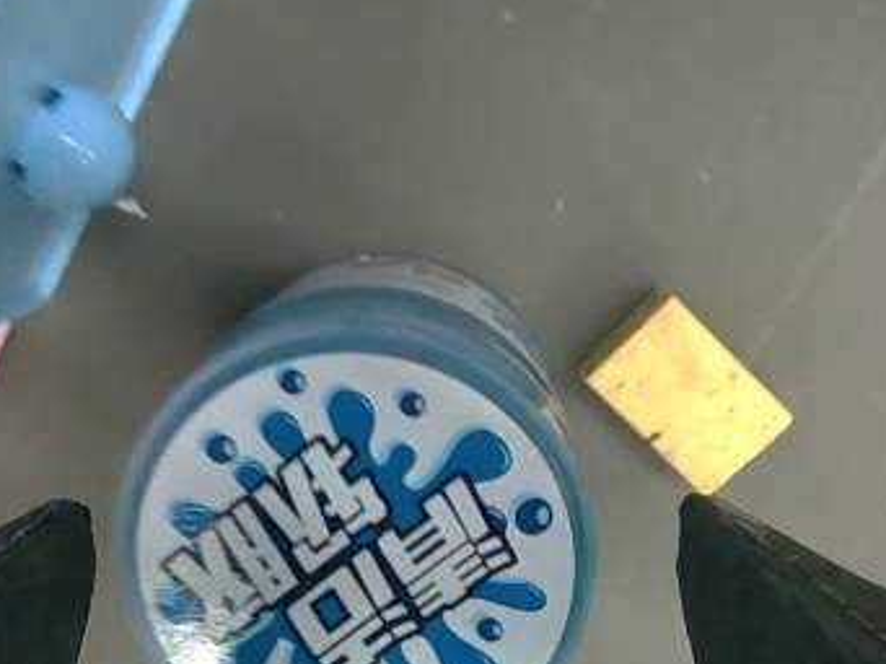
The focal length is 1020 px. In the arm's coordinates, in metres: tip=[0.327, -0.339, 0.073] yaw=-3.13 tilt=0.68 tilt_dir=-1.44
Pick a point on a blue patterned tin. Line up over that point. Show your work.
Blue patterned tin: at (356, 545)
Spot straight below the gripper: (379, 523)
Gap right in the image: about -0.001 m
Gap up in the image: about 0.002 m
Image right, in the arm's axes = (cos(yaw), sin(yaw)) = (cos(-3.13), sin(-3.13)) = (-1.000, -0.012)
Image up, in the arm's axes = (-sin(yaw), cos(yaw)) = (0.012, -1.000)
Move = gap right * image right + gap up * image up = -0.001 * (-1.000, -0.012) + 0.002 * (0.012, -1.000) = (0.001, -0.002) m
Target = tip + move = (0.327, -0.339) + (0.001, -0.002) = (0.328, -0.341) m
Length of the move = sqrt(0.001^2 + (-0.002)^2) = 0.002 m
Lined up already (within 0.02 m)? 0.002 < 0.02, so yes
